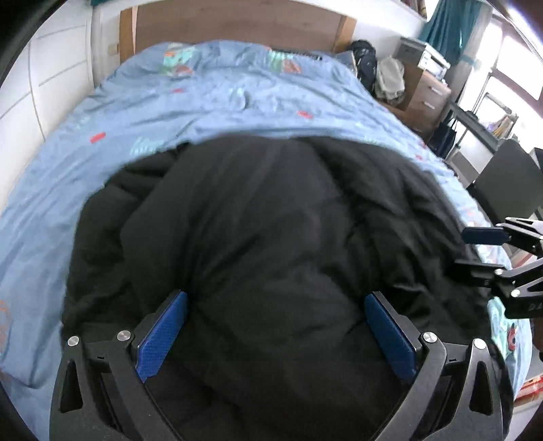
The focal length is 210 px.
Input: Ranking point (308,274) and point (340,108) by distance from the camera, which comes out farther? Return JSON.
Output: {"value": "point (340,108)"}
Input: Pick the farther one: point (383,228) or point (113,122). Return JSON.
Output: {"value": "point (113,122)"}
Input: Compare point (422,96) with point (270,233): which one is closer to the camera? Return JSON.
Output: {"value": "point (270,233)"}
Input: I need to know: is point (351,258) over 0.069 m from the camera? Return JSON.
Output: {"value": true}
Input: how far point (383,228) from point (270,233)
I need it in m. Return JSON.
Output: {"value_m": 0.070}
